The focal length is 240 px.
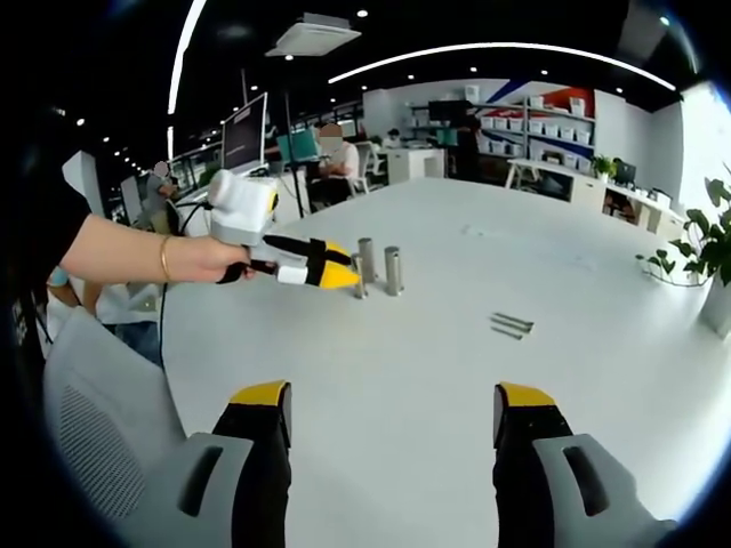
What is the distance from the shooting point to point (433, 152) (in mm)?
3593

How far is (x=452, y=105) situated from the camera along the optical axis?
124.50 inches

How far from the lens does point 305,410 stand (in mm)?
189

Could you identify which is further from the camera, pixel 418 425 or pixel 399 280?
pixel 399 280

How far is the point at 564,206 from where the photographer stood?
694mm

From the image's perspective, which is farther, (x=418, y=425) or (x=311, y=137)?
(x=311, y=137)

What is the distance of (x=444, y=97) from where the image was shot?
432.7 cm

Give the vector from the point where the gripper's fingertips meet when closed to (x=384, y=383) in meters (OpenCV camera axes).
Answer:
(0.000, 0.037, 0.087)

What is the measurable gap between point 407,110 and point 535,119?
120.80 inches

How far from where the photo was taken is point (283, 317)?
30.3 centimetres

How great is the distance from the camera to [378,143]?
4.098 metres

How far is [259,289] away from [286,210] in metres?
1.908

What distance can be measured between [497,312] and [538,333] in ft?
0.203

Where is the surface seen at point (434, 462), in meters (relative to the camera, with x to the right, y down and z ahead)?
(0.042, 0.141, 0.142)

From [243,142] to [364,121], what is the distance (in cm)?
593.8

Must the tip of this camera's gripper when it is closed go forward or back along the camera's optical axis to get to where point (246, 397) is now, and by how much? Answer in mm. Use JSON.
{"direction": "back", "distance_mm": 45}

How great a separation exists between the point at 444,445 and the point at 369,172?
379.2cm

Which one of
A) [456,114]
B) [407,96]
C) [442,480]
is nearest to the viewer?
[442,480]

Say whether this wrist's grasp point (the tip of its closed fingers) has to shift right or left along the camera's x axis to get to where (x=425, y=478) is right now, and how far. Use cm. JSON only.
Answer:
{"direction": "right", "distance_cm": 2.9}

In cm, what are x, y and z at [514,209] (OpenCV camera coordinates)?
(40.7, -20.8, 63.2)

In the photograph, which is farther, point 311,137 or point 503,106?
point 503,106

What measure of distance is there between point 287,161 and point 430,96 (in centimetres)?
477.3

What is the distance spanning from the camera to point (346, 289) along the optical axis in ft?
1.141

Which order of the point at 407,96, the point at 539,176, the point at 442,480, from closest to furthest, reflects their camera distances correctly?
the point at 442,480 < the point at 539,176 < the point at 407,96

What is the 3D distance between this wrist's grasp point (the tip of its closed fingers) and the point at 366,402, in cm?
8.8

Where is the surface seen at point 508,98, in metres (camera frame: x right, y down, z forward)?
(2.828, -3.950, 3.644)

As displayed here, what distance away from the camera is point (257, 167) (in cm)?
58.7
